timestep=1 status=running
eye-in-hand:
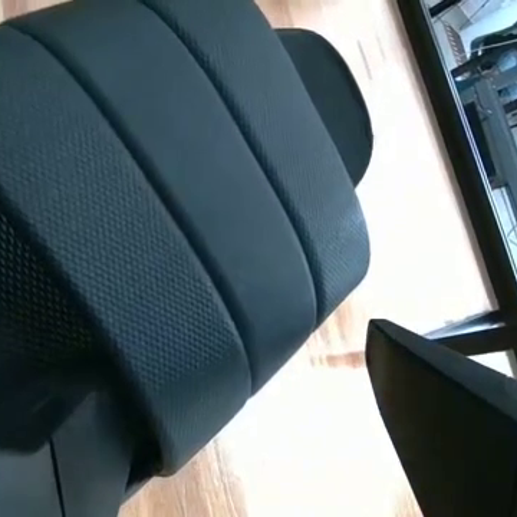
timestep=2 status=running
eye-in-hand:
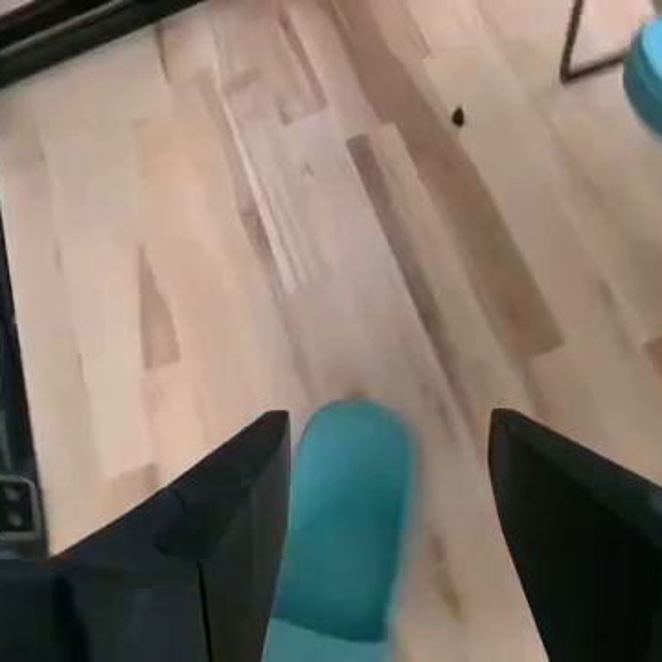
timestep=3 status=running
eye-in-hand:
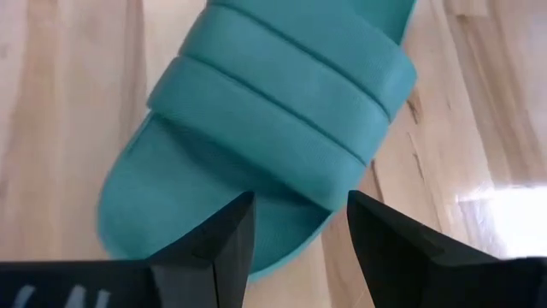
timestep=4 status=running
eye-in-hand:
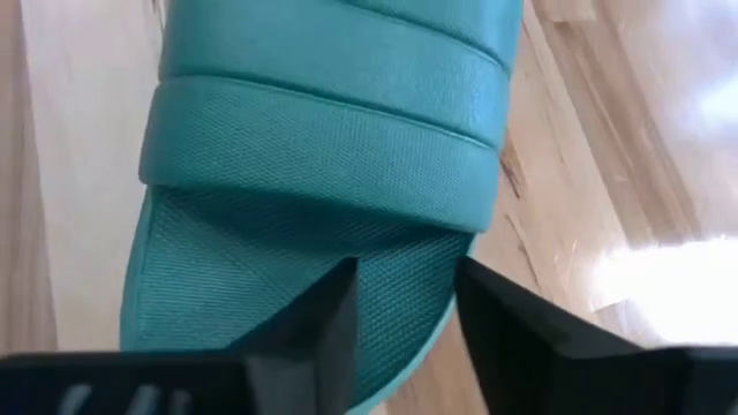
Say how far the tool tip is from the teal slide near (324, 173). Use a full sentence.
The distance separating the teal slide near (324, 173) from the fingertips is 4.2 cm.
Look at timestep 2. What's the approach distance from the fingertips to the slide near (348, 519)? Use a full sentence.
The axial distance from the jaws to the slide near (348, 519) is 21.7 cm.
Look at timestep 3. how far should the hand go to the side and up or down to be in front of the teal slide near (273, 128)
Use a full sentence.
Getting the TCP in line with the teal slide near (273, 128) takes 1.3 cm to the left and 2.5 cm up.
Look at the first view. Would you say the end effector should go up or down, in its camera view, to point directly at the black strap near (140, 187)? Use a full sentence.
In the wrist camera frame, the gripper points at the black strap near (140, 187) by going up.
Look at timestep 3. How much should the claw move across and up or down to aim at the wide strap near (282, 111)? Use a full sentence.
The in-plane displacement between the gripper axis and the wide strap near (282, 111) amounts to 0.9 cm to the left and 3.1 cm up.
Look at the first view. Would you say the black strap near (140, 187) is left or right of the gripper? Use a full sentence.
Horizontally, the black strap near (140, 187) is offset from the gripper to the left.
